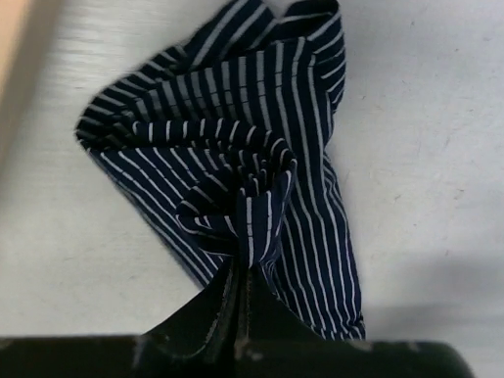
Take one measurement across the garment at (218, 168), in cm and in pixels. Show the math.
Actual size ~ 10.6 cm
Endpoints: (110, 176), (329, 161)
Size in the image = sqrt((329 - 110)**2 + (176 - 161)**2) = 220 px
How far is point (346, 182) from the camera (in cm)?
20.9
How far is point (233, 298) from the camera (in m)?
0.10
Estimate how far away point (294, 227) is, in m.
0.22
